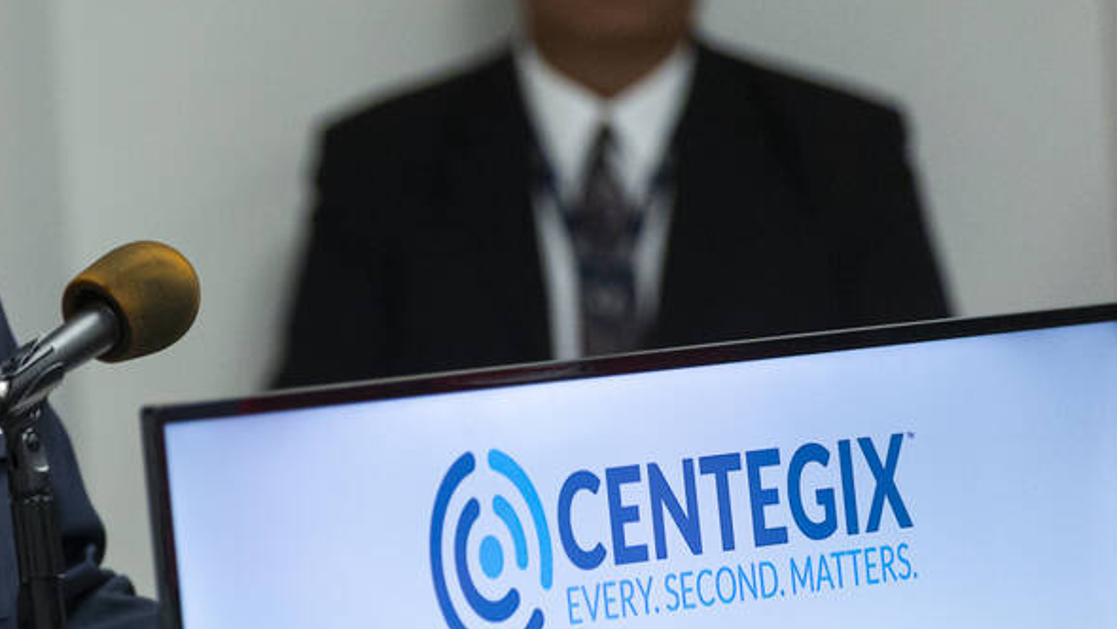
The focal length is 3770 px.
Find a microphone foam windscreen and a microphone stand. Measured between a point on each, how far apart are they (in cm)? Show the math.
Microphone foam windscreen: at (139, 296), depth ≈ 227.6 cm
Microphone stand: at (40, 571), depth ≈ 231.3 cm
Gap in the image plane ≈ 17.7 cm
Depth gap = 231.3 - 227.6 = 3.7 cm
Total distance = √(gap in the image plane² + depth gap²) = √(17.7² + 3.7²) = 18.1 cm
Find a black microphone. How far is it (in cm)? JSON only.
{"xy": [97, 326], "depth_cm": 226.9}
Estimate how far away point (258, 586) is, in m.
1.996
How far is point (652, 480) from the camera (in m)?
2.092
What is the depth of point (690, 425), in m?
2.103
